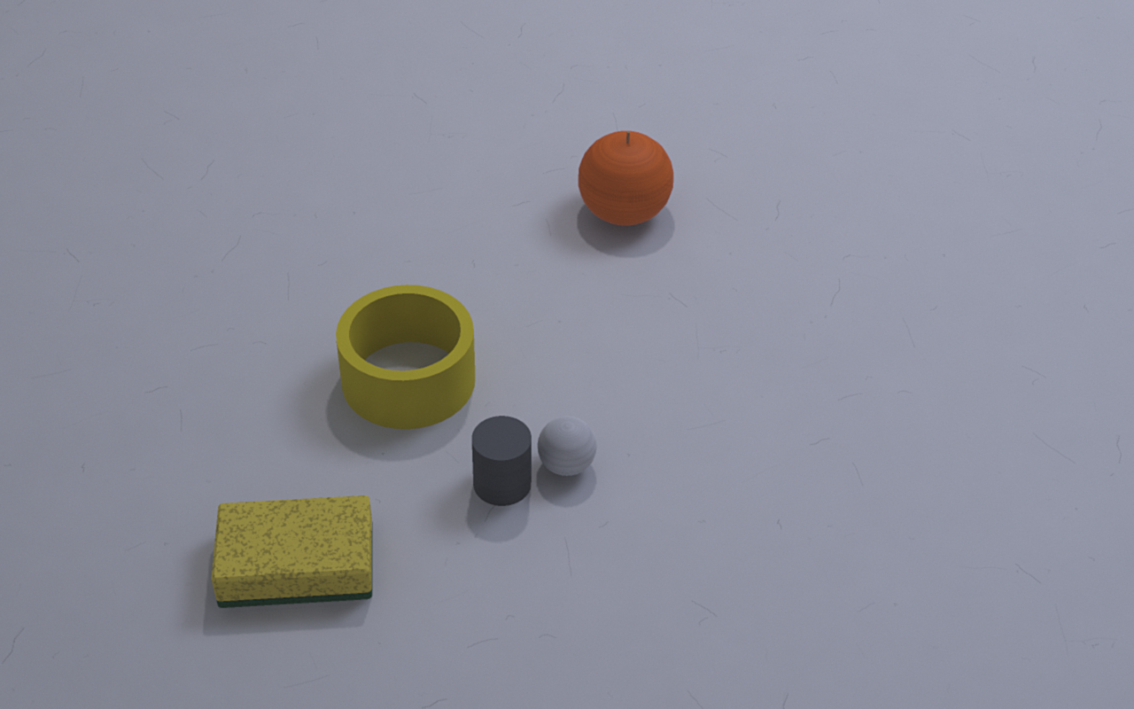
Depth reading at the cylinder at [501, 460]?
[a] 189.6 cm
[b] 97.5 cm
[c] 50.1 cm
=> [b]
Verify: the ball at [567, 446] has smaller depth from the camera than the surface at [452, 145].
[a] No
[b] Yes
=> [b]
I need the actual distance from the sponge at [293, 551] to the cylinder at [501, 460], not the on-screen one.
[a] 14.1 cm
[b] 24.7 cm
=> [a]
